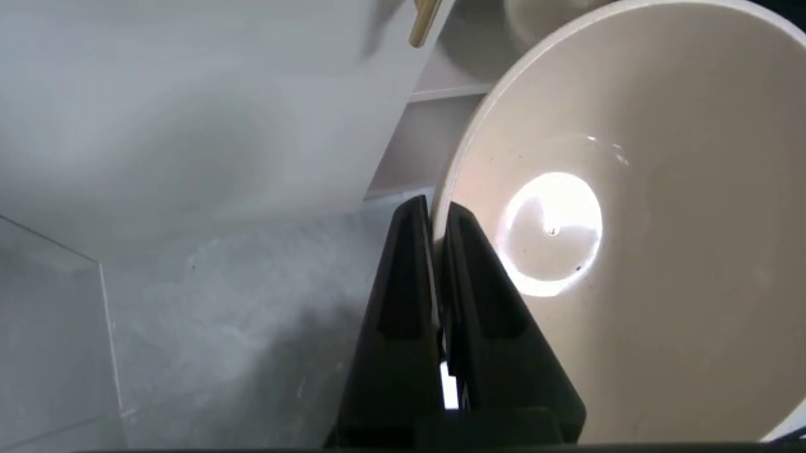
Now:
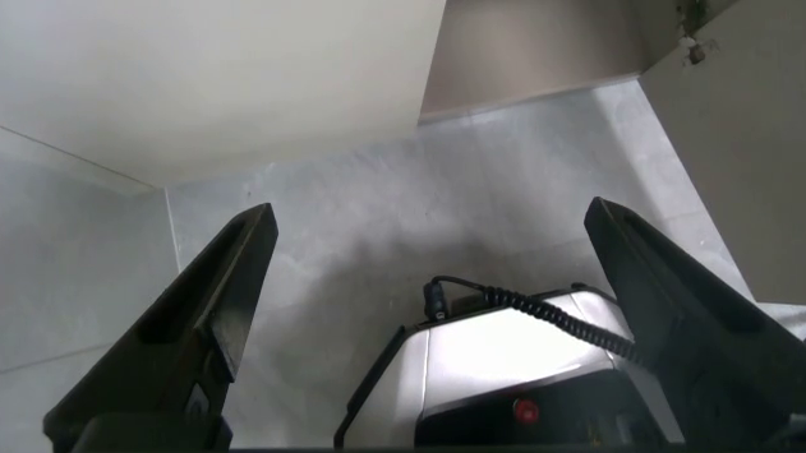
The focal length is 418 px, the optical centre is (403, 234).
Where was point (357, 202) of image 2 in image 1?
[301, 271]
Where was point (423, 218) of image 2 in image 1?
[364, 284]
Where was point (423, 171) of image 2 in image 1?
[362, 241]
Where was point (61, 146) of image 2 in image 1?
[21, 223]
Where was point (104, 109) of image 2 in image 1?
[87, 188]
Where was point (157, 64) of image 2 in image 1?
[159, 151]
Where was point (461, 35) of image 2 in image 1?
[397, 127]
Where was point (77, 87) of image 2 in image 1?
[73, 169]
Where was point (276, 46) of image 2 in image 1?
[268, 139]
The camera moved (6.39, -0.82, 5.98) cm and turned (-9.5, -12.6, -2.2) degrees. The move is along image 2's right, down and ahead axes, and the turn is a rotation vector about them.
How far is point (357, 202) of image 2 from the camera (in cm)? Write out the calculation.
In image 1: (301, 271)
Lens distortion: small
Without the rotation = (301, 271) rotated by (9.5, 12.6, 2.2) degrees = (395, 199)
Shift in x = 395 - 357 = 38 px
Pixels from centre = 395 - 403 = -8 px
Depth = (focal length * move right - pixels from centre * move ahead) / shift = (418 * 6.39 - (-8) * 5.98) / 38 = (2671.02 - (-47.84)) / 38 = 2718.86 / 38 = 71.5 cm
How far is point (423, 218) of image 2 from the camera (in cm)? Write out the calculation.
In image 1: (364, 284)
Lens distortion: small
Without the rotation = (364, 284) rotated by (9.5, 12.6, 2.2) degrees = (456, 214)
Shift in x = 456 - 423 = 33 px
Pixels from centre = 456 - 403 = 53 px
Depth = (focal length * move right - pixels from centre * move ahead) / shift = (418 * 6.39 - 53 * 5.98) / 33 = (2671.02 - 316.94) / 33 = 2354.08 / 33 = 71.3 cm
